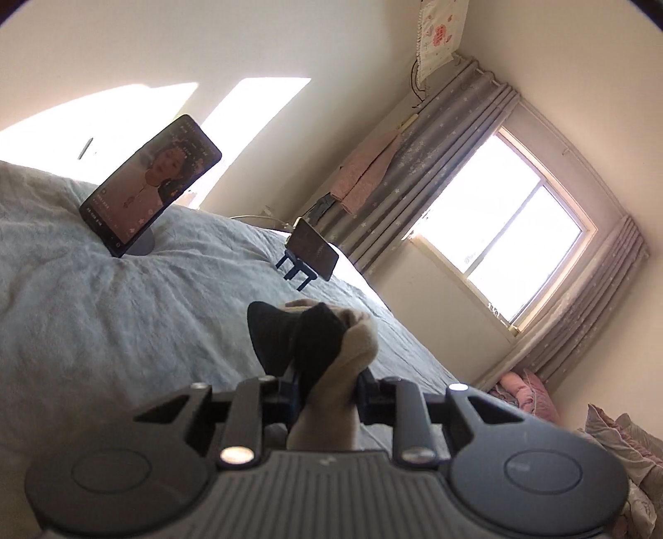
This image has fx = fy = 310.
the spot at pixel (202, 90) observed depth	0.91 m.
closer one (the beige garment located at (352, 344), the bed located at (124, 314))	The beige garment.
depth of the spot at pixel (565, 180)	2.01 m.
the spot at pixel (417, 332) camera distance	2.42 m.
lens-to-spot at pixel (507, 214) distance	2.30 m.
